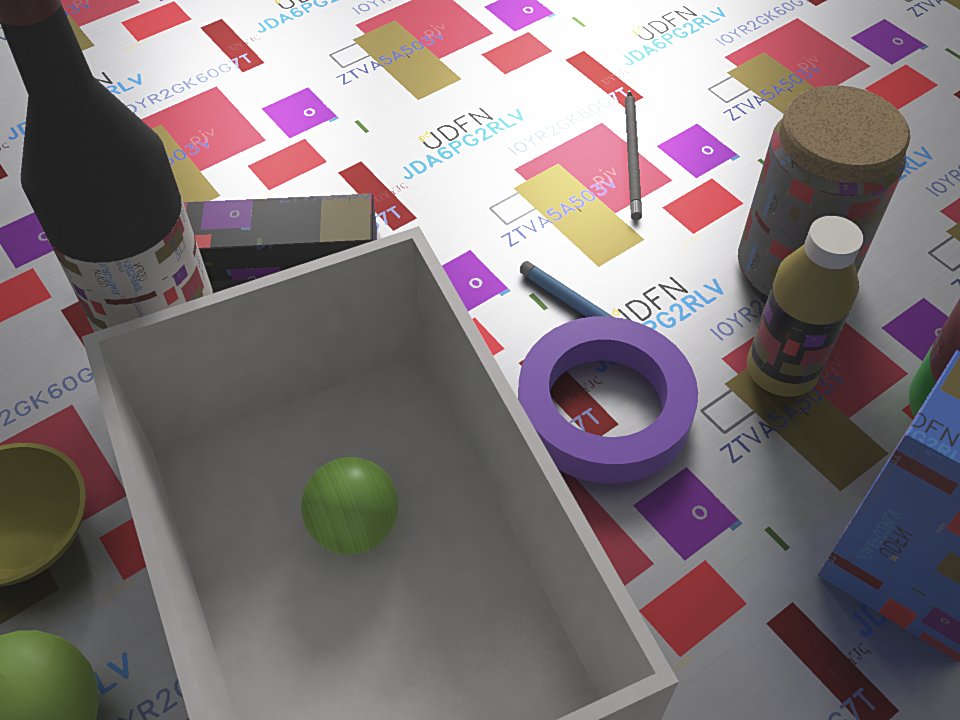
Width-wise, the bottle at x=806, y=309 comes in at 2 inches.
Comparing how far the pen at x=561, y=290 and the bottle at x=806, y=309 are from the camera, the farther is the pen.
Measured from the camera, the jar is 25 inches away.
